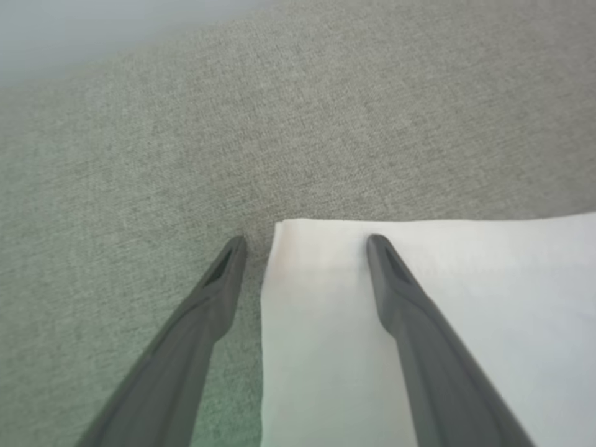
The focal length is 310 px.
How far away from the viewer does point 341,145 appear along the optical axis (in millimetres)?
123

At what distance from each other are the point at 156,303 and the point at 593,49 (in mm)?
217

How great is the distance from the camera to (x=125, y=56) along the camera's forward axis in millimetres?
145

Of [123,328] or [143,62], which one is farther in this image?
[143,62]

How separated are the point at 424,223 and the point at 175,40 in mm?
146

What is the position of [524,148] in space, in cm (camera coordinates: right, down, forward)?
(8.9, -2.9, 11.5)

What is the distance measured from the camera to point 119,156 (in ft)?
0.41

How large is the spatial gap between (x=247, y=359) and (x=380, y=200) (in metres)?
0.07

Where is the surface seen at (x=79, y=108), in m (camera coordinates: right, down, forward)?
(-0.099, -0.052, 0.135)

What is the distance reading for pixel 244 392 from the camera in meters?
0.10

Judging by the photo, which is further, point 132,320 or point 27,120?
point 27,120

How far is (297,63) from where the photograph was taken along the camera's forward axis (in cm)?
13.6

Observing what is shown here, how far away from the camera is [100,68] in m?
0.14

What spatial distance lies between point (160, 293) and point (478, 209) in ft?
0.40

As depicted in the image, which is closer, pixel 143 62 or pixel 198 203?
pixel 198 203

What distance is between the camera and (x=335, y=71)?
5.19 inches

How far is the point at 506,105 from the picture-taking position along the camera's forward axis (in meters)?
0.12

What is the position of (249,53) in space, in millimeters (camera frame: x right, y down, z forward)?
(-23, -80, 140)

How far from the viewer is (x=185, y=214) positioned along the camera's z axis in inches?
4.62

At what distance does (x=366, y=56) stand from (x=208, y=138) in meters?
0.08
